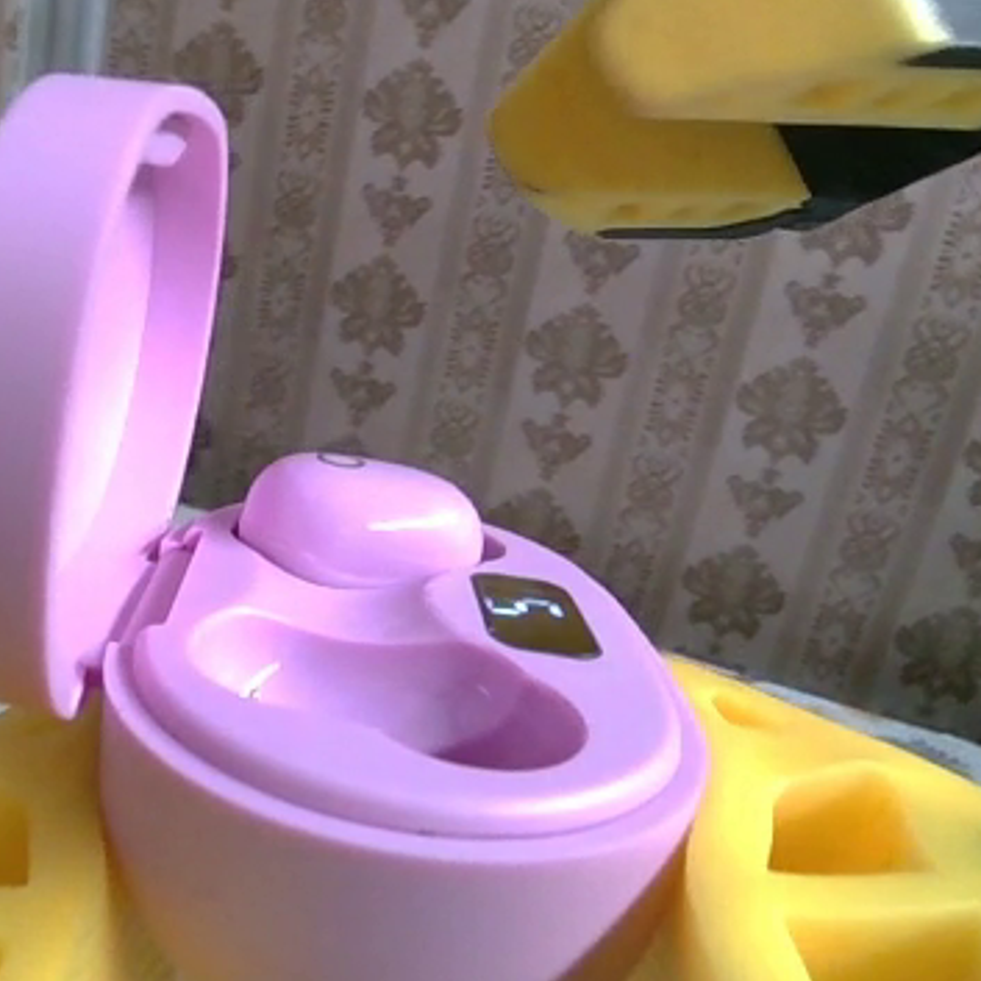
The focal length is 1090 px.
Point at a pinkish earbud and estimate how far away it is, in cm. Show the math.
Pixel: (345, 523)
Edge pixels: (243, 506), (481, 544)
Apparent size = sqrt((481 - 243)**2 + (544 - 506)**2) = 241 px
Physical size ~ 2.0 cm
Depth = focal length * physical size / apparent size = 1090 * 2.0 / 241 = 9.0 cm
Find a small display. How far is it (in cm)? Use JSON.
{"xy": [532, 615], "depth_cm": 8.1}
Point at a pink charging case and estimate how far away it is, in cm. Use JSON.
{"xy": [407, 762], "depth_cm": 5.8}
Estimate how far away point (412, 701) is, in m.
0.074
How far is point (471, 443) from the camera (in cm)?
76.4
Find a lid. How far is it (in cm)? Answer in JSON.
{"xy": [62, 359], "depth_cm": 5.3}
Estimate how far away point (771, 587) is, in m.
0.727
